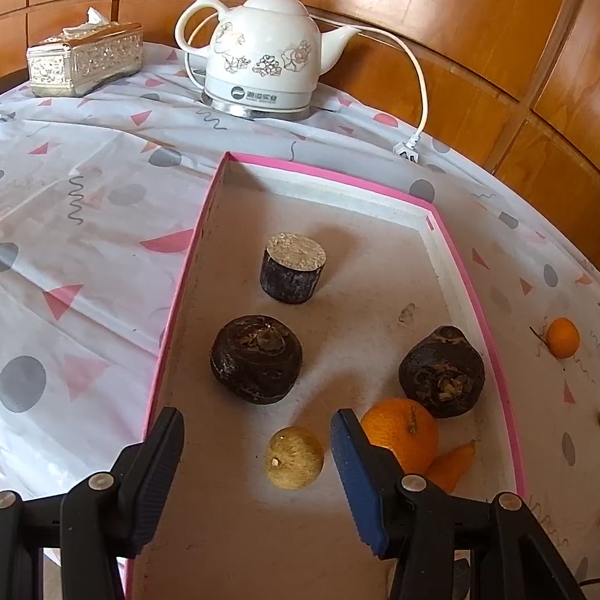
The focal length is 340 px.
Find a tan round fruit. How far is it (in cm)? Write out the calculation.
Pixel: (294, 457)
Opposite edges: (265, 458), (324, 458)
Size in the image = 324 - 265 = 59 px
True size ≈ 2.3 cm
Depth = focal length × true size / size in the image = 340 × 2.3 / 59 = 13.3 cm
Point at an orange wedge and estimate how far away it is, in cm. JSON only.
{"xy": [451, 463], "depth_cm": 13.9}
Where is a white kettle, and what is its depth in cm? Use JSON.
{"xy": [264, 55], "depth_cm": 29.9}
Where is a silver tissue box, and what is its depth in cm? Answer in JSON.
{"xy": [85, 58], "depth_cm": 32.8}
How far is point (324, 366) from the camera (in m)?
0.179
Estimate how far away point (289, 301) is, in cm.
19.6
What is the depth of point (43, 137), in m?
0.284
